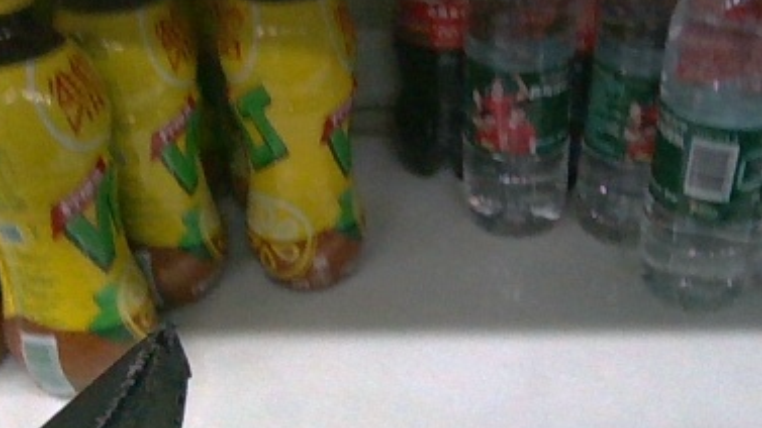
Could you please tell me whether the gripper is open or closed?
Only a dark tip is visible at the bottom left, so I can't tell whether the gripper is open or closed.
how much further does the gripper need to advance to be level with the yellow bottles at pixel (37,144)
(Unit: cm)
about 20.4 cm
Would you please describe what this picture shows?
The picture shows yellow-labelled bottles on the left and clear bottles with green labels on the right, with a dark bottle behind them and a dark pointed tip at the bottom left.
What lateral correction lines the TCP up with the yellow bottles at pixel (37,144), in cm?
left 16.5 cm
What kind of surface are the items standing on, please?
A plain white surface
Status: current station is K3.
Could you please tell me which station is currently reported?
The reported station is K3.
